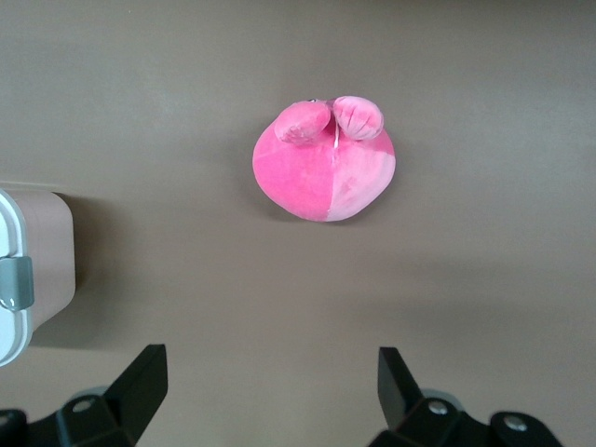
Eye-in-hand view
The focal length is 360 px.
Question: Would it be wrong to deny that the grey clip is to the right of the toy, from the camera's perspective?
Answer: No.

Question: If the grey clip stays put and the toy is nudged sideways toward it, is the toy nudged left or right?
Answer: Left.

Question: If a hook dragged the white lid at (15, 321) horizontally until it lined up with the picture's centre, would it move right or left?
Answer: Right.

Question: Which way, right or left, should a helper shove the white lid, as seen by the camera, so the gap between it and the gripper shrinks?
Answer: Right.

